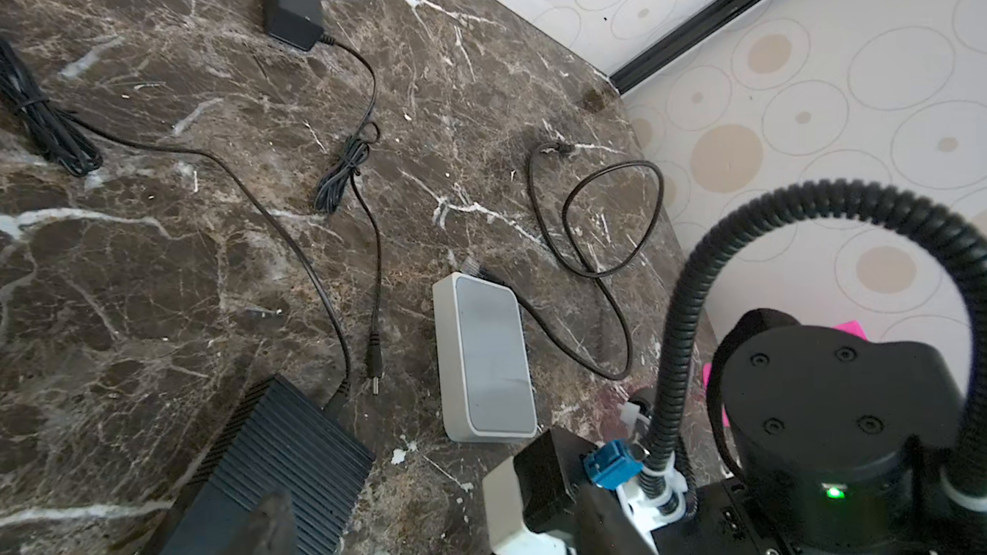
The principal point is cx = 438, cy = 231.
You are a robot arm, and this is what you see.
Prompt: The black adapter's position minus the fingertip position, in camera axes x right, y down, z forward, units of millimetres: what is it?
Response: (-97, -198, 243)

